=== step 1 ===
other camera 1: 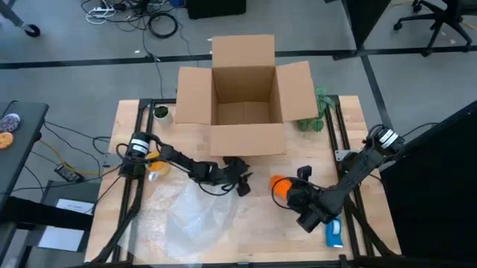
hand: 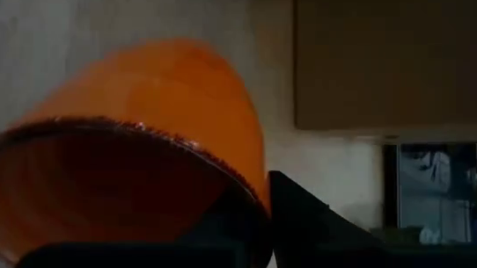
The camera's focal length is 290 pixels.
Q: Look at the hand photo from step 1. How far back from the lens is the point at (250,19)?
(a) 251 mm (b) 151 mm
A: (a)
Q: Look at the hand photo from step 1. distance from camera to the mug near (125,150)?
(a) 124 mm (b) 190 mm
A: (a)
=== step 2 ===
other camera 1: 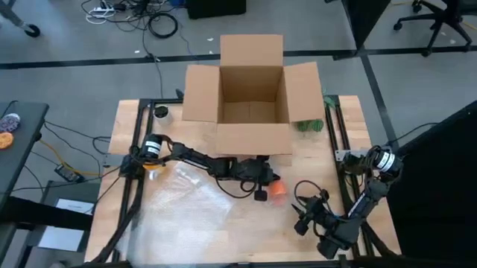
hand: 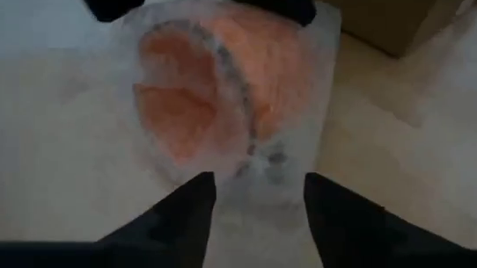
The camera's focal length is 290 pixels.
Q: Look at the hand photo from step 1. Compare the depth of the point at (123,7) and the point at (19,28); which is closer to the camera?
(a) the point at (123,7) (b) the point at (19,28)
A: (b)
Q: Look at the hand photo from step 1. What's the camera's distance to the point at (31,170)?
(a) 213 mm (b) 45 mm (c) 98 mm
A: (c)
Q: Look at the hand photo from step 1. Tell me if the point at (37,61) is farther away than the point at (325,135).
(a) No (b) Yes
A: (a)
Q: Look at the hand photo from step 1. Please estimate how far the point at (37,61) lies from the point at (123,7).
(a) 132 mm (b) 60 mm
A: (b)
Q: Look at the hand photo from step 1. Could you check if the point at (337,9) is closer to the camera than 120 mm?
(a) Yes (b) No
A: (b)
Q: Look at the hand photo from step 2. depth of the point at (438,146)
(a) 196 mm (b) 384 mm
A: (a)
